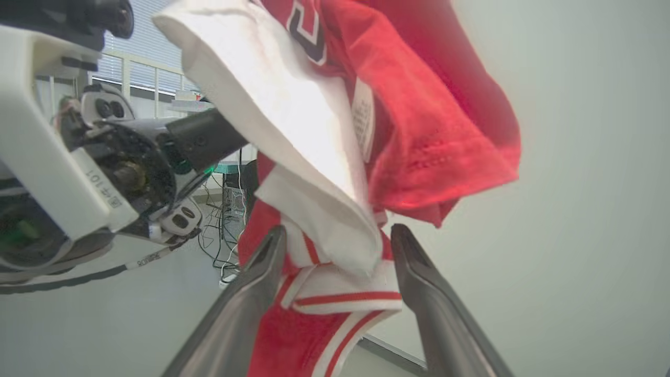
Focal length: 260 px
Say the depth of the spot at x=592, y=278. [cm] 53.9 centimeters
Give me the depth of the spot at x=582, y=265. [cm] 54.5 centimeters
If you measured from the camera, would the spot at x=455, y=275 or the spot at x=587, y=144 be closer? the spot at x=587, y=144
Check whether the spot at x=513, y=326 lies at a greater depth than the spot at x=601, y=256. yes
I want to know how far the spot at x=554, y=20 is from the camera. [cm] 52.1 centimeters
Can you measure the spot at x=455, y=275 to the spot at x=601, y=256? [cm] 30.2 centimeters
Please estimate how far the spot at x=587, y=144 lies from the spot at x=513, y=326. [cm] 45.0 centimeters
